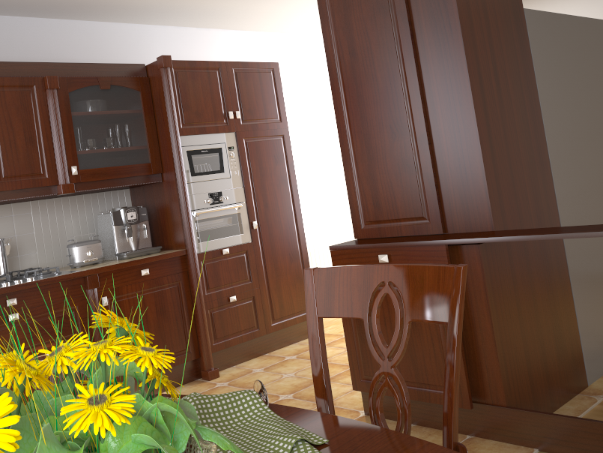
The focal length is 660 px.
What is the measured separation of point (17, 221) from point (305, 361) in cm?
199

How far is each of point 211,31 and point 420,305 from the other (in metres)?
4.48

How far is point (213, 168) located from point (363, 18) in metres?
1.75

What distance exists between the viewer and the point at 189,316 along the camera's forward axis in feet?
13.7

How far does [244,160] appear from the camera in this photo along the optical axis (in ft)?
14.9

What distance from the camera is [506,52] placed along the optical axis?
2892mm

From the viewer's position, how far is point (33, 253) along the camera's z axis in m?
4.08

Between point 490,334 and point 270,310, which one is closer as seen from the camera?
point 490,334

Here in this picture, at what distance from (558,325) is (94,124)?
108 inches

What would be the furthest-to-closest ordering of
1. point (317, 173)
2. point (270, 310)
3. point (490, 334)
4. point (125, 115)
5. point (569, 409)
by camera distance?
point (317, 173), point (270, 310), point (125, 115), point (569, 409), point (490, 334)

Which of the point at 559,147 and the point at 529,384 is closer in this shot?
the point at 529,384

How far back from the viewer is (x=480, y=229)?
9.01 ft

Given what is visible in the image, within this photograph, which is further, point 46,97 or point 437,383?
point 46,97

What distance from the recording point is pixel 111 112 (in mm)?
3996

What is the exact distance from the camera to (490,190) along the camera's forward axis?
2.70 m

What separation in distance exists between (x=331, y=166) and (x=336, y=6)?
2967mm

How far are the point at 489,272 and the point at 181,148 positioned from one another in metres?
2.26

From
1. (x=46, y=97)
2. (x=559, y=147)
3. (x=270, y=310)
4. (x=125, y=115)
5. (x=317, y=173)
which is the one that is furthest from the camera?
(x=317, y=173)

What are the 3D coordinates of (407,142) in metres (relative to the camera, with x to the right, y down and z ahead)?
(0.46, -0.37, 2.90)

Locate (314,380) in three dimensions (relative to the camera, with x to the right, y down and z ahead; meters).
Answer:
(0.02, 0.27, 1.20)

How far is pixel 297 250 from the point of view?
4.84 meters

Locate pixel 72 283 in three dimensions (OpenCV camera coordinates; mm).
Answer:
(-1265, 312, 3647)

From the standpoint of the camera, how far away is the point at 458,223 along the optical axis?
281 cm
